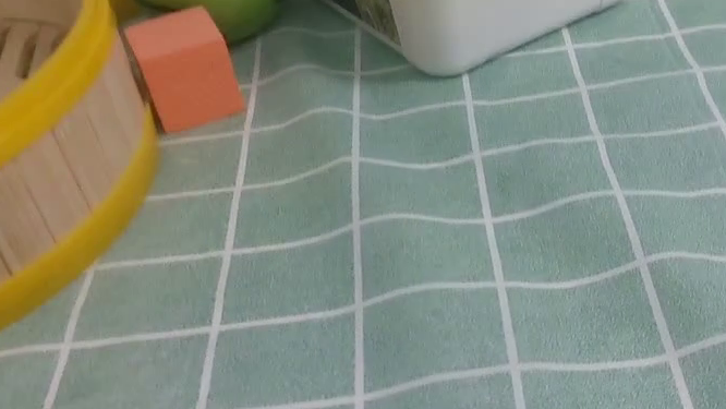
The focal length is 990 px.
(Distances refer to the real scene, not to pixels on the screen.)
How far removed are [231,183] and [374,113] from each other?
2.65 inches

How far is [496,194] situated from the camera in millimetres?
367

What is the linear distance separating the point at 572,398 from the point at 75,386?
15.8 cm

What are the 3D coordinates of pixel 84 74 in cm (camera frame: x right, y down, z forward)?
(-9.5, -4.4, 36.4)

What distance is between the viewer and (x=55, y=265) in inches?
14.30

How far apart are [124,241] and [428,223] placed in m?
0.115

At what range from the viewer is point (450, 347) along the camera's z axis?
30.6cm

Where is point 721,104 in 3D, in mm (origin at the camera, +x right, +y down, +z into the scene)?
(144, -41, 392)

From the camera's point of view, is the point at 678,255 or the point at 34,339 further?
the point at 34,339

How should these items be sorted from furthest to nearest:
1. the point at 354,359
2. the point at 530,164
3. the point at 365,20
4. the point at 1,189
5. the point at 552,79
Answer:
the point at 365,20, the point at 552,79, the point at 530,164, the point at 1,189, the point at 354,359

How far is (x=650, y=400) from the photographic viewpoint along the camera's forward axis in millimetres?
274

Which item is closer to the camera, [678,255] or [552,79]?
[678,255]

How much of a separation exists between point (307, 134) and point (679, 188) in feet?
0.512

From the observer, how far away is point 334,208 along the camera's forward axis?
377 mm

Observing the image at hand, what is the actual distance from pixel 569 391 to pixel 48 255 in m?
0.189

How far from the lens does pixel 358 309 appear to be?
33.0 centimetres

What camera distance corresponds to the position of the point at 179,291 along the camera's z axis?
1.167ft

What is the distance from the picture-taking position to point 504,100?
42.0 cm

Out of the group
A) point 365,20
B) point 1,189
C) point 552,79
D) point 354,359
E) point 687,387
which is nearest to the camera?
point 687,387

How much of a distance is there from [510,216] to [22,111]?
0.166 meters

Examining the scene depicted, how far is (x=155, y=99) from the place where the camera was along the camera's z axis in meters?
0.431

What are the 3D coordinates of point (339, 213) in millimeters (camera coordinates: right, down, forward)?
(-9, 3, 375)

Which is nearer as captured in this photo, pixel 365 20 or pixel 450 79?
pixel 450 79
